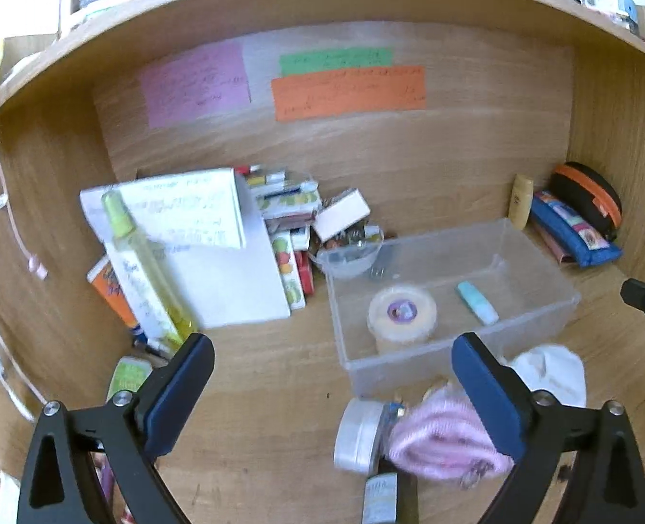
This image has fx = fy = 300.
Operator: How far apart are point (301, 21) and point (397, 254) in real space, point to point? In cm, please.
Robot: 31.2 centimetres
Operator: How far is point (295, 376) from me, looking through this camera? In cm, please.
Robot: 29.5 centimetres
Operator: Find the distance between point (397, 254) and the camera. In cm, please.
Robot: 34.8 centimetres
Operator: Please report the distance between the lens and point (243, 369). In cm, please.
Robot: 30.9 centimetres
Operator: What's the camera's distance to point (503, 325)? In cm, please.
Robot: 22.7 centimetres
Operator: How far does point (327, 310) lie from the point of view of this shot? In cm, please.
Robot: 36.7 centimetres
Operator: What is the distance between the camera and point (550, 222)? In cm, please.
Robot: 37.8 centimetres
